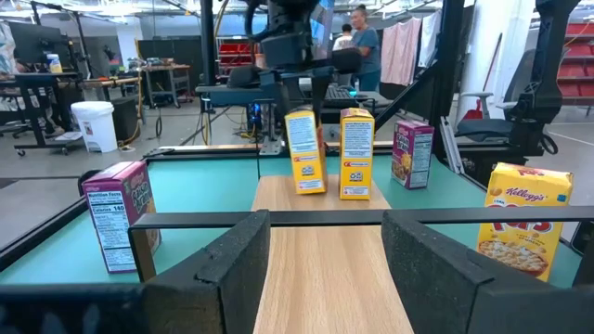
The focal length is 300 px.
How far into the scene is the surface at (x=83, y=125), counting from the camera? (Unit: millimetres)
That's 3446 millimetres.
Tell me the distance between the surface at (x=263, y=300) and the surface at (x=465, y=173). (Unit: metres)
It's about 0.576 metres.
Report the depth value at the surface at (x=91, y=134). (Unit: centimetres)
Around 349.4 centimetres.
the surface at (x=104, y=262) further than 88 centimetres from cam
Nope
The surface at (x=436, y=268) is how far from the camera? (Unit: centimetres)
Somewhere near 7.0 centimetres.
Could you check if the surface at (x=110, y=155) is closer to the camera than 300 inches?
Yep
